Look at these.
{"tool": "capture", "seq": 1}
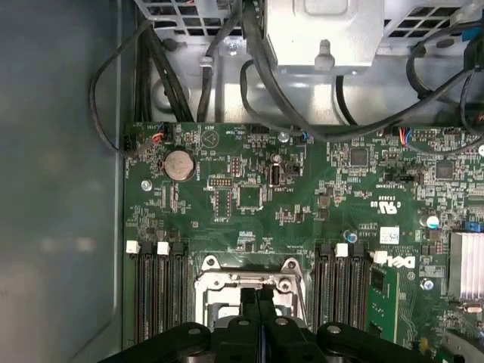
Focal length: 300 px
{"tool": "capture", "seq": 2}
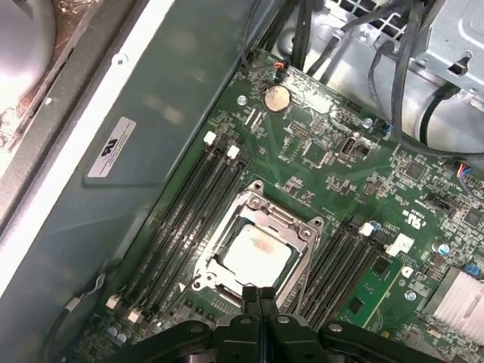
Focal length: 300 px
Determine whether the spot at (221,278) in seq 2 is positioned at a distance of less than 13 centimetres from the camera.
no
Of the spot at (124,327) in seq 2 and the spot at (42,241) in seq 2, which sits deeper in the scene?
the spot at (124,327) in seq 2
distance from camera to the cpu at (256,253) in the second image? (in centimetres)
23.2 centimetres
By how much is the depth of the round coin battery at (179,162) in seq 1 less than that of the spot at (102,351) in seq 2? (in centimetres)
4.4 centimetres
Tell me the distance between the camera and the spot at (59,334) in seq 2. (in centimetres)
20.4 centimetres
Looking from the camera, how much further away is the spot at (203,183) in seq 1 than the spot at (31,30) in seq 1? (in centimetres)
8.7 centimetres
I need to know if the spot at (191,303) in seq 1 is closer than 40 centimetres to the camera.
yes
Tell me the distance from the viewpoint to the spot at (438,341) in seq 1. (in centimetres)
19.5 centimetres
